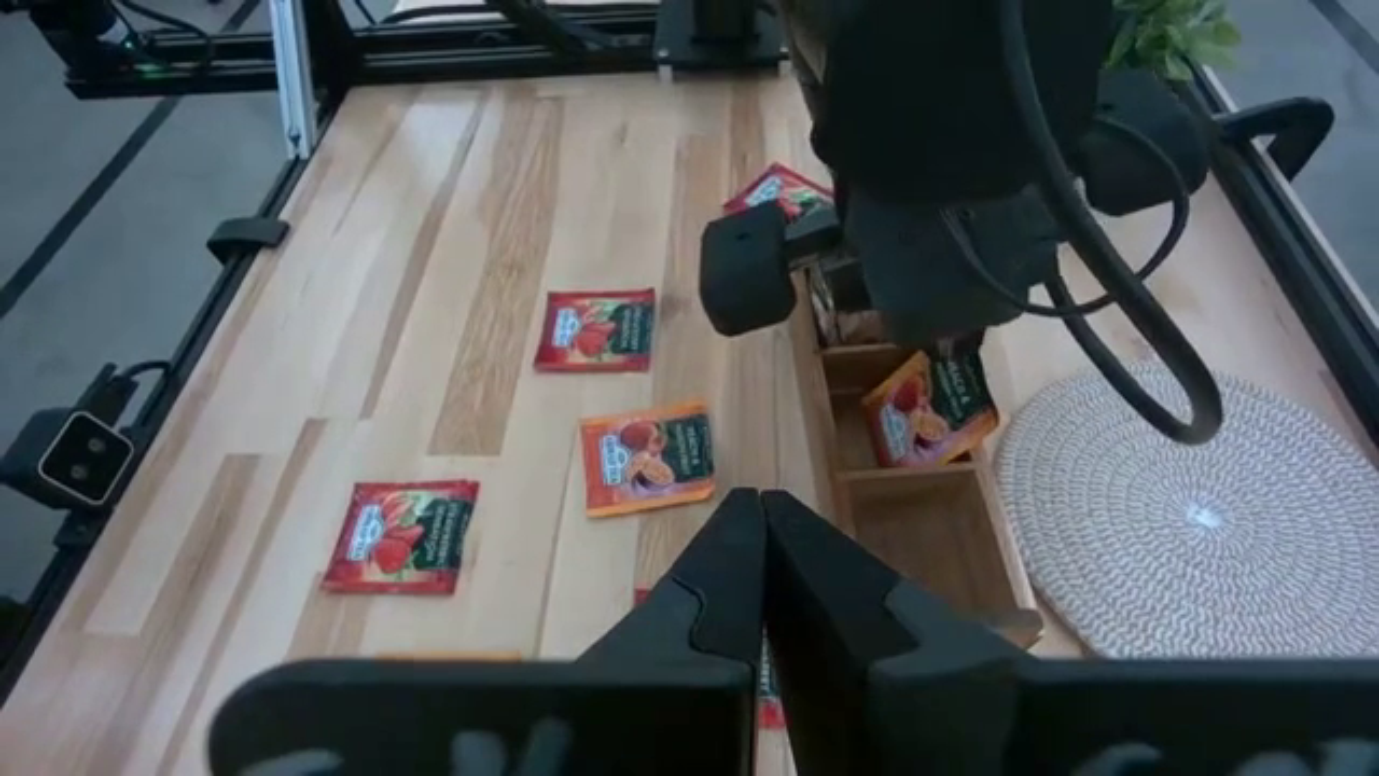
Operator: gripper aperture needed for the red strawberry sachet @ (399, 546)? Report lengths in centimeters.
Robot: 7.0 centimeters
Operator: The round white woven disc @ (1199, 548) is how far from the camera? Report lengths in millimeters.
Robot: 345 millimeters
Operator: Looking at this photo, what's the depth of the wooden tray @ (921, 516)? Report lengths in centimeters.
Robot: 36.6 centimeters
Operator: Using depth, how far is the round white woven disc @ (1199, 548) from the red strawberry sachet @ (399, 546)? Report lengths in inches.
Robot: 16.3 inches
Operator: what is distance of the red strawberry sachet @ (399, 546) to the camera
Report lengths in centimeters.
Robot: 38.2 centimeters
